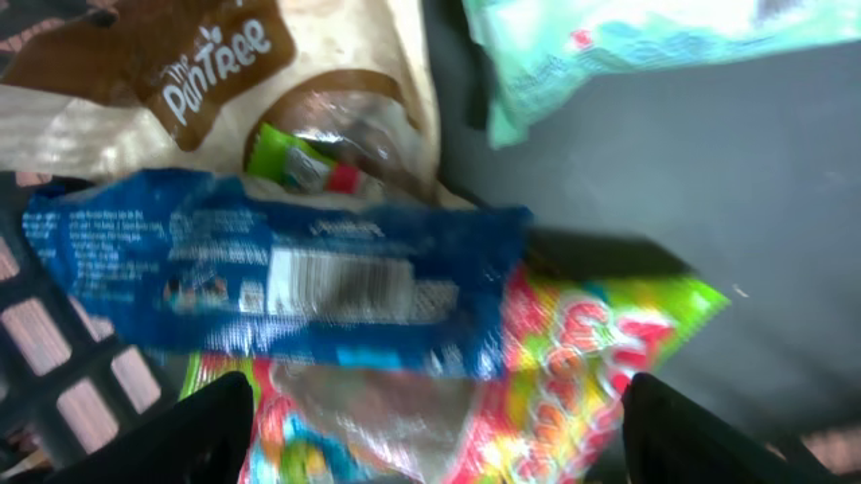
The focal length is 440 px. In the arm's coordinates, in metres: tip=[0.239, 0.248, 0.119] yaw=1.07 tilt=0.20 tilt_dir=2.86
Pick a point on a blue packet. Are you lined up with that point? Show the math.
Blue packet: at (219, 269)
Spot straight below the gripper: (433, 339)
Error right in the image ≈ -0.062 m
Error up in the image ≈ 0.017 m
Image right, in the arm's axes = (cos(yaw), sin(yaw)) = (cos(1.07), sin(1.07)) = (0.480, 0.877)
Image up, in the arm's axes = (-sin(yaw), cos(yaw)) = (-0.877, 0.480)
Move = error right * image right + error up * image up = -0.062 * (0.480, 0.877) + 0.017 * (-0.877, 0.480) = (-0.045, -0.046) m
New position = tip + move = (0.239, 0.248) + (-0.045, -0.046) = (0.194, 0.202) m
Length of the move = sqrt((-0.045)^2 + (-0.046)^2) = 0.064 m
Lined up (within 0.02 m)? 0.064 >= 0.02, so no
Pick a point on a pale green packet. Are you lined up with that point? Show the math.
Pale green packet: at (554, 41)
Spot straight below the gripper: (433, 339)
Error right in the image ≈ 0.035 m
Error up in the image ≈ 0.083 m
Image right, in the arm's axes = (cos(yaw), sin(yaw)) = (cos(1.07), sin(1.07)) = (0.480, 0.877)
Image up, in the arm's axes = (-sin(yaw), cos(yaw)) = (-0.877, 0.480)
Move = error right * image right + error up * image up = 0.035 * (0.480, 0.877) + 0.083 * (-0.877, 0.480) = (-0.056, 0.071) m
New position = tip + move = (0.239, 0.248) + (-0.056, 0.071) = (0.183, 0.319) m
Length of the move = sqrt((-0.056)^2 + 0.071^2) = 0.090 m
Lined up (within 0.02 m)? 0.090 >= 0.02, so no
